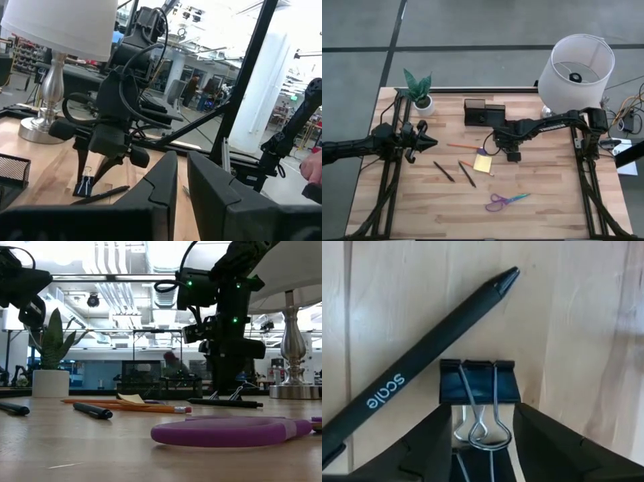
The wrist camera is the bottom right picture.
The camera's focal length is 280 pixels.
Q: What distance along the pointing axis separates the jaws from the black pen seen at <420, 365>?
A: Roughly 1.1 centimetres ahead of the tips.
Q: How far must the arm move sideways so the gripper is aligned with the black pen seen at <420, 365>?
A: That's 2.7 centimetres to the left.
